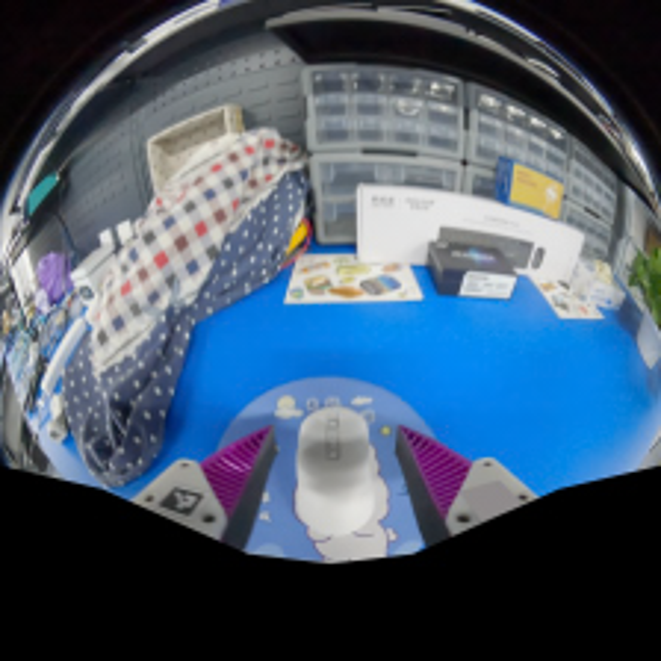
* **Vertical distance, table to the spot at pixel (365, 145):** 0.209 m
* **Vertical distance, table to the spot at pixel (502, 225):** 0.100 m
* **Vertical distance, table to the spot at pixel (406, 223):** 0.082 m
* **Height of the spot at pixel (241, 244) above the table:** 0.086 m
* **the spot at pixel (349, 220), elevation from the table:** 0.060 m
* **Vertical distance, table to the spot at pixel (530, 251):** 0.060 m
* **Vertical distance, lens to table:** 0.234 m
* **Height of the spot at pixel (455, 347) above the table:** 0.000 m
